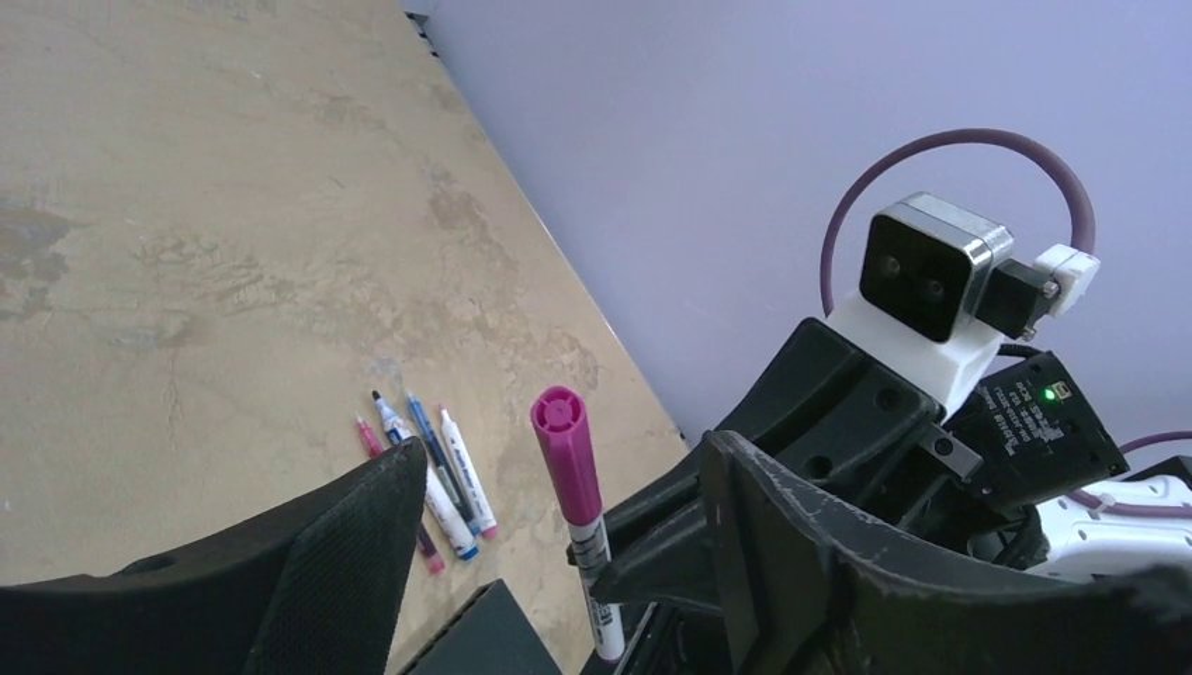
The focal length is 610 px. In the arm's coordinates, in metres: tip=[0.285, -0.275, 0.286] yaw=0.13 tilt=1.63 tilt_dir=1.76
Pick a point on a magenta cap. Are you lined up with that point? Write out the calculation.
Magenta cap: at (557, 414)
Going straight down, the gripper lands at: (573, 441)
Gap right in the picture: about -0.014 m
Gap up in the picture: about -0.003 m
Picture right, in the arm's axes = (cos(yaw), sin(yaw)) = (cos(0.13), sin(0.13)) = (0.992, 0.130)
Picture up, in the arm's axes = (-sin(yaw), cos(yaw)) = (-0.130, 0.992)
Move = gap right * picture right + gap up * picture up = -0.014 * (0.992, 0.130) + (-0.003) * (-0.130, 0.992) = (-0.013, -0.005) m
Target = tip + move = (0.285, -0.275) + (-0.013, -0.005) = (0.272, -0.280) m
Distance to move = sqrt((-0.013)^2 + (-0.005)^2) = 0.014 m
Lined up (within 0.02 m)? 0.014 < 0.02, so yes
